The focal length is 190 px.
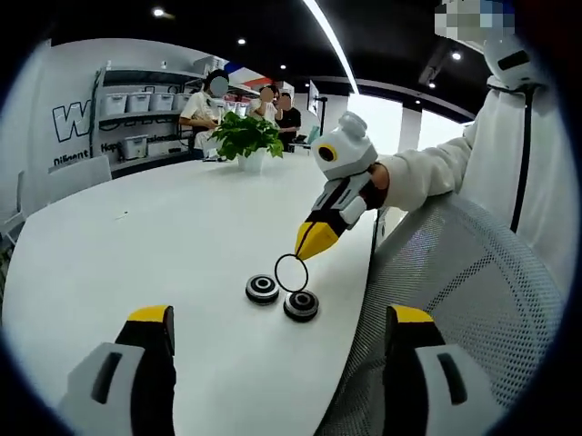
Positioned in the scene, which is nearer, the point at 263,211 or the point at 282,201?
the point at 263,211

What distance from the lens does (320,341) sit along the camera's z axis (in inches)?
7.26

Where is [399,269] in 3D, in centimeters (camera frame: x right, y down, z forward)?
(18.5, 7.9, 27.2)

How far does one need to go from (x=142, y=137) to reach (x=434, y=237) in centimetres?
268.5

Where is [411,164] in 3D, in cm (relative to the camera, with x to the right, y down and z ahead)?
(19.3, -8.9, 24.5)

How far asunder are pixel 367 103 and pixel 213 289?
5735mm

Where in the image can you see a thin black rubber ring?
(277, 272)

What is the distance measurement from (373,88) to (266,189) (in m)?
5.437

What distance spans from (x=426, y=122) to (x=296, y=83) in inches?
149.60

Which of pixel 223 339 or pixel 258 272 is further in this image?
pixel 258 272

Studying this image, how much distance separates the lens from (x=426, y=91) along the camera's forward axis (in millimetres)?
2929

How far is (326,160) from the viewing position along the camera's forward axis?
0.243 meters

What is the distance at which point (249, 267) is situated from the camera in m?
0.295

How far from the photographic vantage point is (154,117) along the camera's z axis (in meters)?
1.803

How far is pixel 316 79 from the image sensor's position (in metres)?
4.313

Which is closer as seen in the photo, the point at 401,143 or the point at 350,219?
the point at 350,219

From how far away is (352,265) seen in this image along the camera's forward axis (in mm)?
322

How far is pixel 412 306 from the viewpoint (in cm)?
19.1
